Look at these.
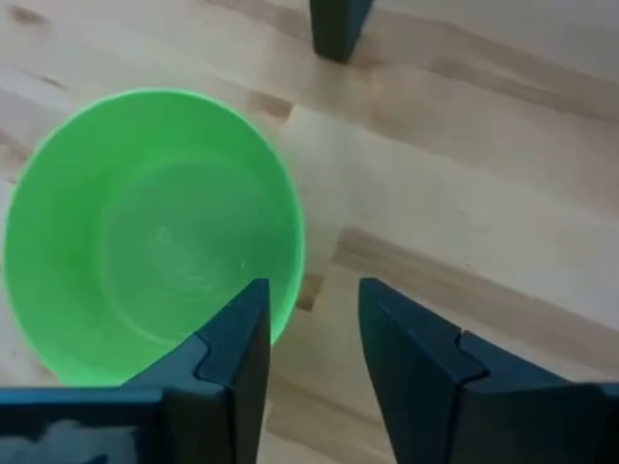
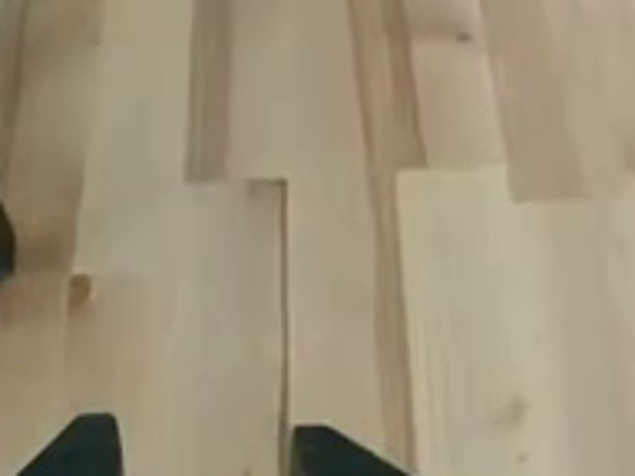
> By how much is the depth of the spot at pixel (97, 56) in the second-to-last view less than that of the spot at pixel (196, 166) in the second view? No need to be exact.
25 centimetres.
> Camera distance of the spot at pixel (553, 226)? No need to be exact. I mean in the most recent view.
43 centimetres.
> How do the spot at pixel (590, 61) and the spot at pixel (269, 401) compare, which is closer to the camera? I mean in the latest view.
The spot at pixel (269, 401).
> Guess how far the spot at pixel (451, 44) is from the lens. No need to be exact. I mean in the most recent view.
49 centimetres.
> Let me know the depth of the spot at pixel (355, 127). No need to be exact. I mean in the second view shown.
47 centimetres.
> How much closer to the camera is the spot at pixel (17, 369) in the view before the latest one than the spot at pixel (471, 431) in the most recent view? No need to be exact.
18 centimetres.
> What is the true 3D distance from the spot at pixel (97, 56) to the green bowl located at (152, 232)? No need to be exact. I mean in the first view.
10 centimetres.
